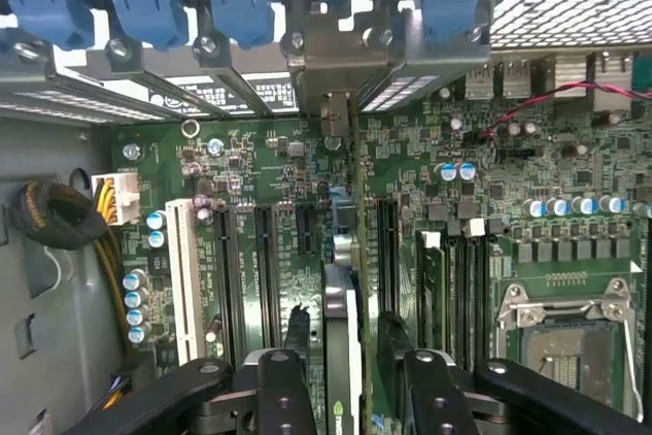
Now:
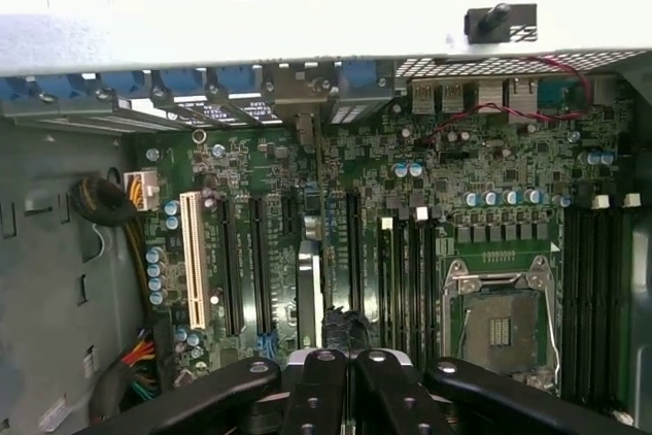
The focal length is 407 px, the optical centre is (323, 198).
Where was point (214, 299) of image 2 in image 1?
[210, 335]
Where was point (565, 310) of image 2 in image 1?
[648, 345]
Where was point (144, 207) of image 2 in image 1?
[119, 220]
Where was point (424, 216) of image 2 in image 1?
[480, 231]
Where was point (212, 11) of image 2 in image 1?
out of view
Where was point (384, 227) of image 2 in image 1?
[429, 244]
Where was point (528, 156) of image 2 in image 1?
[605, 154]
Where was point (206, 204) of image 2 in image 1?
[200, 215]
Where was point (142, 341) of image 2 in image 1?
[117, 393]
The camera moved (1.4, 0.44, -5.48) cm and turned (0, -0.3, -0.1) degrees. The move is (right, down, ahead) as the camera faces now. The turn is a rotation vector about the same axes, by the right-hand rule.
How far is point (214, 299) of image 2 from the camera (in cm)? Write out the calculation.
Match in image 1: (210, 335)
Lens distortion: small
Corrected for the turn = (210, 335) rotated by (0, 0.3, 0.1) degrees = (212, 335)
Disparity in y = 335 - 299 = 36 px
Pixels from centre = 335 - 198 = 137 px
Depth = (focal length * move down - pixels from centre * move ahead) / disparity = (407 * 0.44 - 137 * (-5.48)) / 36 = (179.08 - (-750.76)) / 36 = 929.84 / 36 = 25.8 cm
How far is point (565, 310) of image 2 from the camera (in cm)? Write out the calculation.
Match in image 1: (648, 345)
Lens distortion: small
Corrected for the turn = (648, 345) rotated by (0, 0.3, 0.1) degrees = (651, 346)
Disparity in x = 651 - 565 = 86 px
Pixels from centre = 651 - 323 = 328 px
Depth = (focal length * move right - pixels from centre * move ahead) / disparity = (407 * 1.4 - 328 * (-5.48)) / 86 = (569.8 - (-1797.44)) / 86 = 2367.24 / 86 = 27.5 cm
